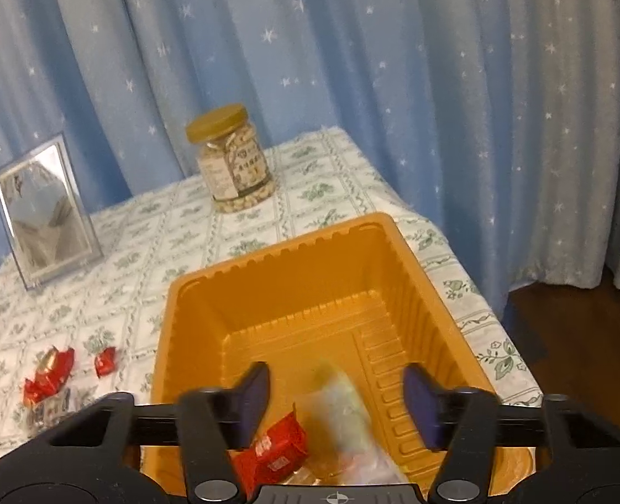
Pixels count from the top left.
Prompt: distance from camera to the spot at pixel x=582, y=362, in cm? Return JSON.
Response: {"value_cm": 99.6}

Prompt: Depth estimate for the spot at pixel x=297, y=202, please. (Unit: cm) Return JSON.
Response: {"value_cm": 56.5}

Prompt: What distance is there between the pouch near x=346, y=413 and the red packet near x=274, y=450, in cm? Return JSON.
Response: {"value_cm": 5.4}

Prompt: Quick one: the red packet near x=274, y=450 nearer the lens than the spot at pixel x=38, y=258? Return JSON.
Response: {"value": true}

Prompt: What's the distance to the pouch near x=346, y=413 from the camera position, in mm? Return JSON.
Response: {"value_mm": 261}

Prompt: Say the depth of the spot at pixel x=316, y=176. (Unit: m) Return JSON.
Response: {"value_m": 0.610}

